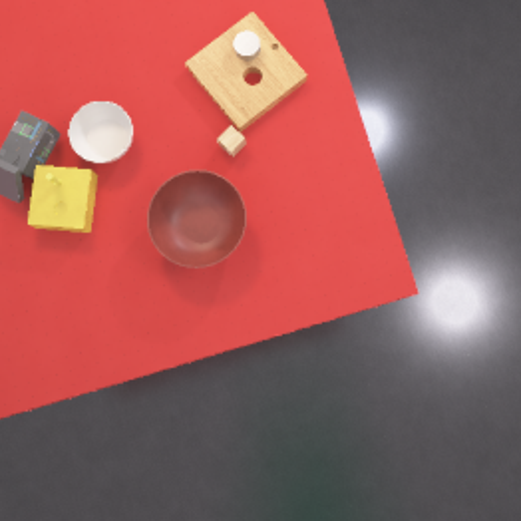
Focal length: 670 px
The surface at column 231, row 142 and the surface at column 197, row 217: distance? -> 147 mm
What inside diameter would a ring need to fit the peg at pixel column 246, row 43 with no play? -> 47 mm
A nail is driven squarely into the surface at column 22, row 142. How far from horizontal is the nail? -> 89 degrees
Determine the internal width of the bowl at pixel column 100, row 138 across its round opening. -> 109 mm
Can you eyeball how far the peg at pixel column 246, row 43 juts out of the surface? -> 23 mm
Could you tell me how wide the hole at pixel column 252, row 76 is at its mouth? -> 35 mm
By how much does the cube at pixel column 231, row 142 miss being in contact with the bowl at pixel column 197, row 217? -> 54 mm
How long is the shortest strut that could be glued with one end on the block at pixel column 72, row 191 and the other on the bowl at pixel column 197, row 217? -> 114 mm
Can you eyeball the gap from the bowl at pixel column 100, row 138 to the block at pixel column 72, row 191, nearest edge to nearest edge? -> 14 mm
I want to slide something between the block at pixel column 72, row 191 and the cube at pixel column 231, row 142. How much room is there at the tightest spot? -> 226 mm
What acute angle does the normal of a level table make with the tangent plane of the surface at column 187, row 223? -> 87 degrees
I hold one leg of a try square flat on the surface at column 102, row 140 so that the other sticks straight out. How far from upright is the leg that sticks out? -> 0 degrees
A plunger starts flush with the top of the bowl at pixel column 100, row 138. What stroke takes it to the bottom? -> 43 mm
